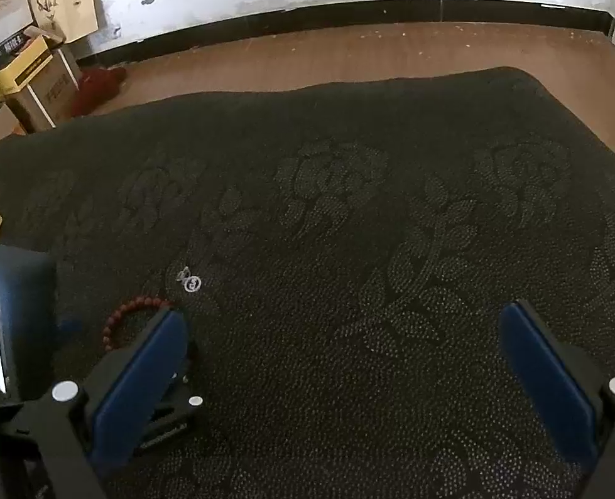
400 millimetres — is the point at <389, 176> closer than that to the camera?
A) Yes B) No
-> A) Yes
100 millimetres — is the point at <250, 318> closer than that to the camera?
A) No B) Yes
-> A) No
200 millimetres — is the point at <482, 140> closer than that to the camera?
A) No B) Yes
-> A) No
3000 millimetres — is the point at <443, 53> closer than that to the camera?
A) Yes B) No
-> A) Yes
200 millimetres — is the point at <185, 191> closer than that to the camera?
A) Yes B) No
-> B) No
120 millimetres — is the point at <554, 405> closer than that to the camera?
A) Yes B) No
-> A) Yes
